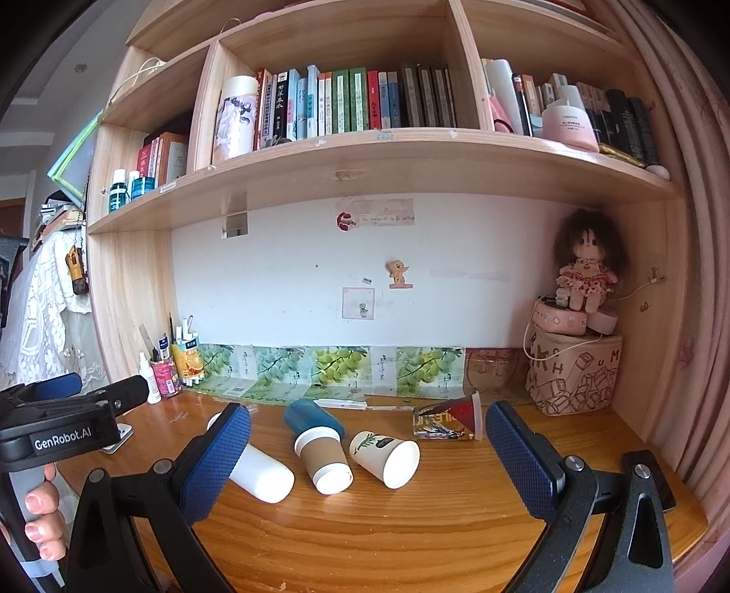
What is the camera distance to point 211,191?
0.371 m

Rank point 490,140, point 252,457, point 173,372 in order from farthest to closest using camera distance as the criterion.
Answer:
point 173,372 > point 252,457 > point 490,140

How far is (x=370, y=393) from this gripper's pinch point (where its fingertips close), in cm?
51.6

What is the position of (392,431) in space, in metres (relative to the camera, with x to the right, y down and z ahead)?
(0.041, 0.198, 0.483)

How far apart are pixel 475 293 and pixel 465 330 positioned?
3.30 inches

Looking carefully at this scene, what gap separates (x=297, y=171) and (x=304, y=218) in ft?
0.810

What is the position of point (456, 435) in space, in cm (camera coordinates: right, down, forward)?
(13.9, 18.2, 41.3)

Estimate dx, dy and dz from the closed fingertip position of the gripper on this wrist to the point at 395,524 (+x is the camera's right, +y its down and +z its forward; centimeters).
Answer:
(3.1, 21.3, 15.3)

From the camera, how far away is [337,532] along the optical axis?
27.1cm

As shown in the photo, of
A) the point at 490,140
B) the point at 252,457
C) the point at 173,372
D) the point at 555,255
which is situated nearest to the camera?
the point at 490,140

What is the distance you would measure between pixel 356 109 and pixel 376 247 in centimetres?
29.0

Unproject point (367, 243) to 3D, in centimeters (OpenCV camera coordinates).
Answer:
(-0.4, -16.6, 58.0)

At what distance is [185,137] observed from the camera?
477 millimetres

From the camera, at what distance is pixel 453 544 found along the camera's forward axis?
9.42 inches

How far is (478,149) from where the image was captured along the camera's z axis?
26.2 centimetres

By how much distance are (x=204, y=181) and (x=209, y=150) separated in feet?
0.201

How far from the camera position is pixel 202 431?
1.513 ft

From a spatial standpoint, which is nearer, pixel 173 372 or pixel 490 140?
pixel 490 140

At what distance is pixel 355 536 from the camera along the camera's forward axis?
0.869 ft

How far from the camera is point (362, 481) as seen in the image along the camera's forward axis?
363 mm

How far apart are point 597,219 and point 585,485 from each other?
24.25 inches

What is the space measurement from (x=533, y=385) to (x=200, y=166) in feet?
2.444

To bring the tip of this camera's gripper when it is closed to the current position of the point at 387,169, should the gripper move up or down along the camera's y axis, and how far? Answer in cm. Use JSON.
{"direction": "up", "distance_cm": 25.9}

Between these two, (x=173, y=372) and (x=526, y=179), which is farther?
(x=173, y=372)

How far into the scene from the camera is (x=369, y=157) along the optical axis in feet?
1.018

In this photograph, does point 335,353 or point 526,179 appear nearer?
point 526,179

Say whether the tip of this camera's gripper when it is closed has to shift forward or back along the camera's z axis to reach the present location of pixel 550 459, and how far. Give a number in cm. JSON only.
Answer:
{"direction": "back", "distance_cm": 6.4}
